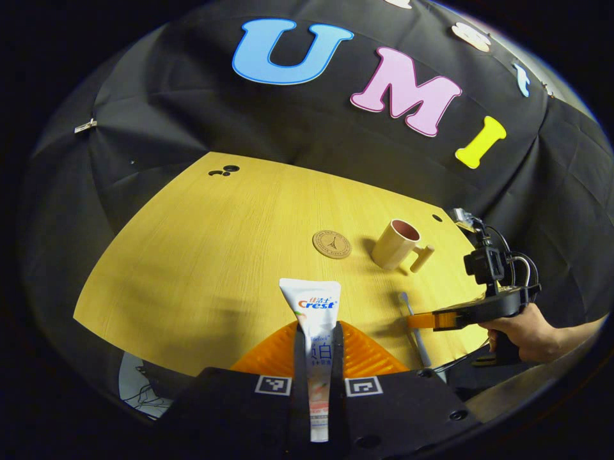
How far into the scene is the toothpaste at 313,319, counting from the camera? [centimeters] 12.0 cm.
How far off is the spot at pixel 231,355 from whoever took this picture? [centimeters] 21.4 cm.
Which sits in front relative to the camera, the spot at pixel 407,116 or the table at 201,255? The table at 201,255.
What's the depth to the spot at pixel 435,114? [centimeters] 51.1 cm.
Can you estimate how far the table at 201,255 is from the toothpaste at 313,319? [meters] 0.290 m.
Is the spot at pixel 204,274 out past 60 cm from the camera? No.
